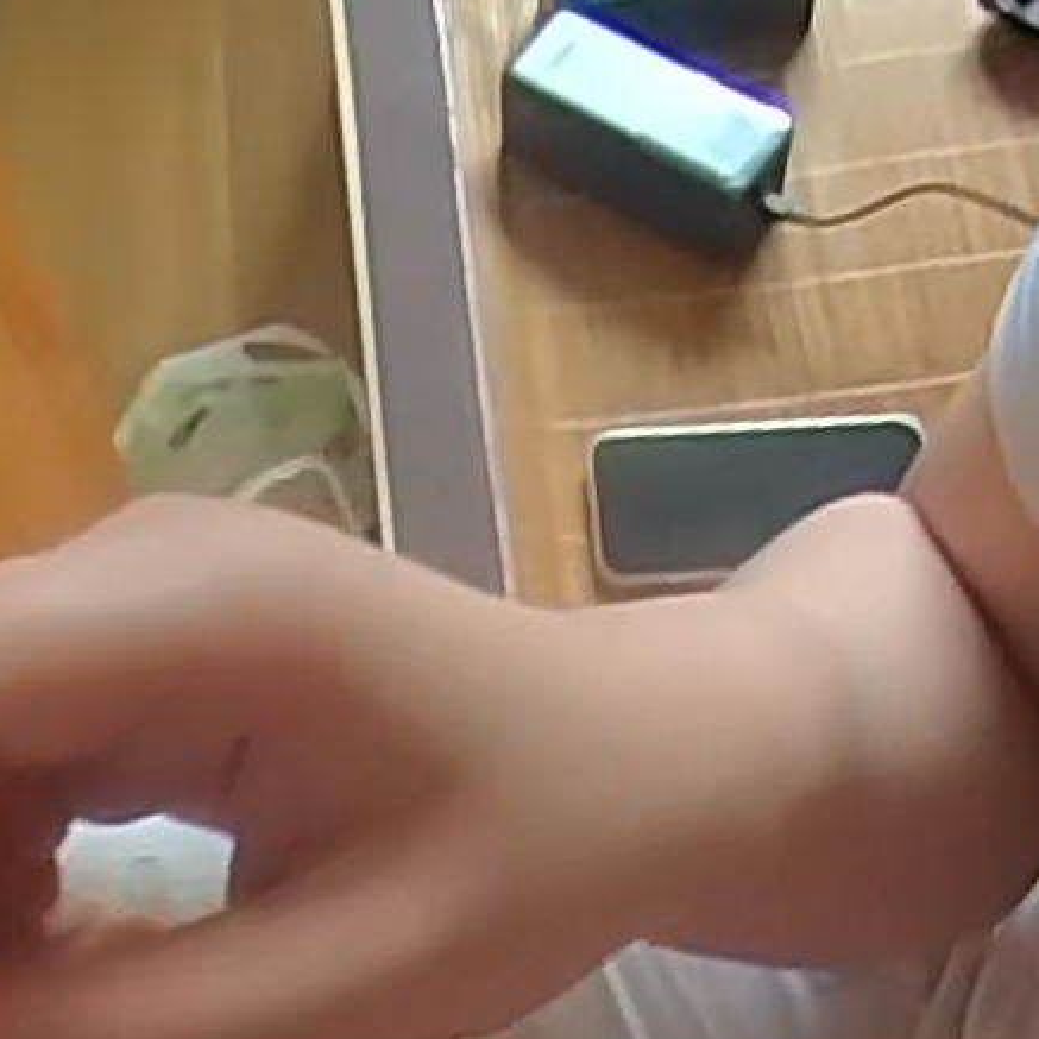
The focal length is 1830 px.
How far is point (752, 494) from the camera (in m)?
0.78
